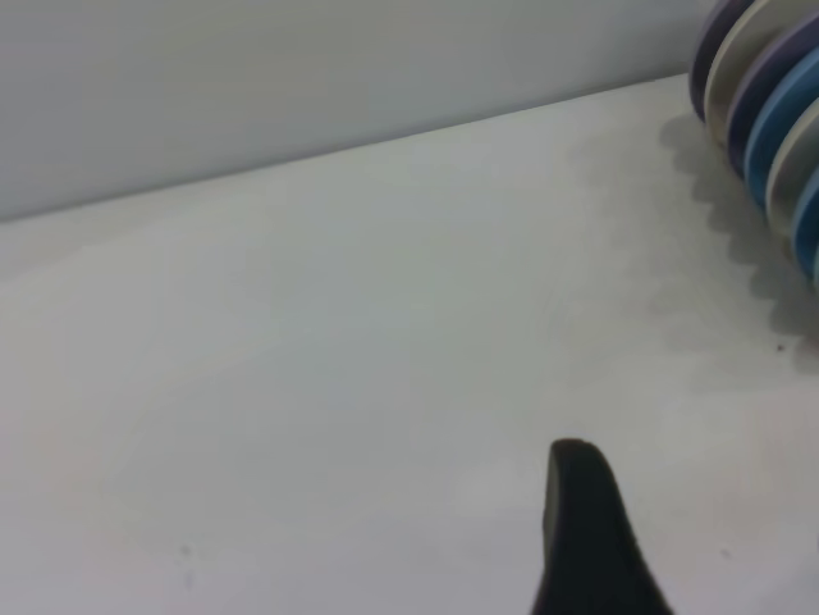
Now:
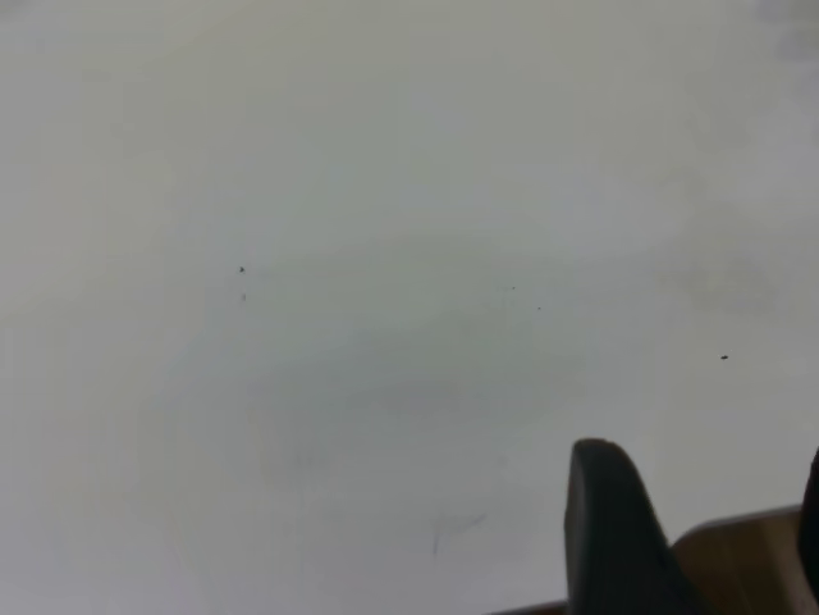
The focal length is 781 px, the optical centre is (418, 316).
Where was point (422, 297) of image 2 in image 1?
[347, 569]
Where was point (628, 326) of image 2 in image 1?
[533, 586]
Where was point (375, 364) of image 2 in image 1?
out of view
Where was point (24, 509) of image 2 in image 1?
out of view
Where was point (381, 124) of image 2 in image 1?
[305, 395]
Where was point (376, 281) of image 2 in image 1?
[304, 554]
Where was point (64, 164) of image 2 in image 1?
[9, 453]
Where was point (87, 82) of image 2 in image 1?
[31, 368]
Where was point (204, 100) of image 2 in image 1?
[141, 380]
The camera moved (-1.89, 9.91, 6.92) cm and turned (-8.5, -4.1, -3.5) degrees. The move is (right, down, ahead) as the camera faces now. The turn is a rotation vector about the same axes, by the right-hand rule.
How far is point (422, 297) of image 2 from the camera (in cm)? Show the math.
In image 1: (347, 569)
Lens distortion: small
With the camera's turn undone = (347, 569) rotated by (8.5, 4.1, 3.5) degrees = (393, 442)
Parallax in y = 442 - 297 = 145 px
Pixels from centre = 442 - 316 = 126 px
Depth = (focal length × move down - pixels from centre × move ahead) / parallax = (781 × 9.91 - 126 × 6.92) / 145 = (7739.71 - 871.92) / 145 = 6867.79 / 145 = 47.4 cm
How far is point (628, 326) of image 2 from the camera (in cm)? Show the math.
In image 1: (533, 586)
Lens distortion: small
With the camera's turn undone = (533, 586) rotated by (8.5, 4.1, 3.5) degrees = (572, 472)
Parallax in y = 472 - 326 = 146 px
Pixels from centre = 472 - 316 = 156 px
Depth = (focal length × move down - pixels from centre × move ahead) / parallax = (781 × 9.91 - 156 × 6.92) / 146 = (7739.71 - 1079.52) / 146 = 6660.19 / 146 = 45.6 cm
